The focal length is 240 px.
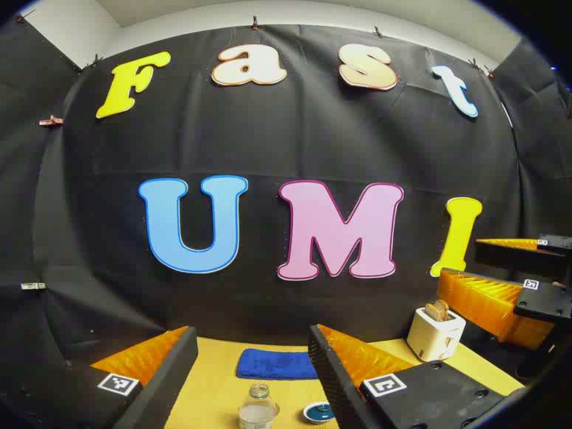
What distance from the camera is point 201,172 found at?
0.602m

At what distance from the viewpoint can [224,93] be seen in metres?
0.603

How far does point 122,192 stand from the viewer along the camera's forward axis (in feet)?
1.971

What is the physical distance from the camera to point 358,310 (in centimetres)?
66.0

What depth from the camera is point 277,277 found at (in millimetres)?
636

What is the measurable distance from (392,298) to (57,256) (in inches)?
46.63

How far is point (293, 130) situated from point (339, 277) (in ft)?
1.588

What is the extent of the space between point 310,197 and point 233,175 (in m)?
0.213

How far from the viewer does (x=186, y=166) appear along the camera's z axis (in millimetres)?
599

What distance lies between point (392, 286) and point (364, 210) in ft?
0.950

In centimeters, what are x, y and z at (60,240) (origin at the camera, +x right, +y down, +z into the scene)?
(-81.2, 10.6, 55.9)

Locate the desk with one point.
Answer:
(211,423)

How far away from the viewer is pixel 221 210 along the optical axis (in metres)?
0.605

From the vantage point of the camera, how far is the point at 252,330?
0.660m

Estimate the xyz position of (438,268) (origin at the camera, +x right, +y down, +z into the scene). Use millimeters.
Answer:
(522, 197, 654)
